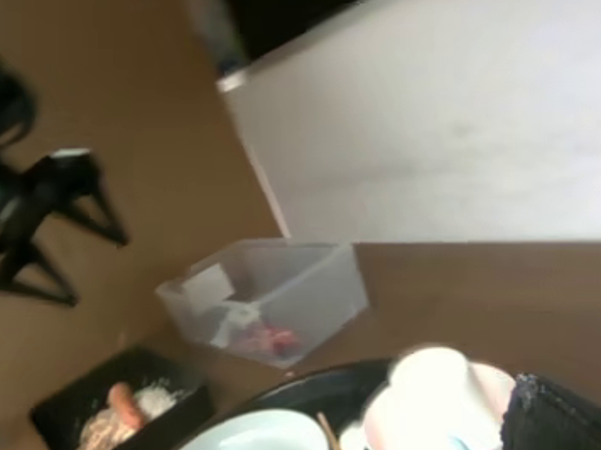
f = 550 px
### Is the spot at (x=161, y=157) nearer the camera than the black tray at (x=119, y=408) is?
no

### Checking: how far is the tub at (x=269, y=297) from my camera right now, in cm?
66 cm

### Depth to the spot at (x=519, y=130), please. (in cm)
70 cm

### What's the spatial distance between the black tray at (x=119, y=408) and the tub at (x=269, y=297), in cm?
23 cm

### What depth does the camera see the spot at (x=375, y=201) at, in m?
0.95 m

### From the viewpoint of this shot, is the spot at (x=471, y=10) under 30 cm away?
no

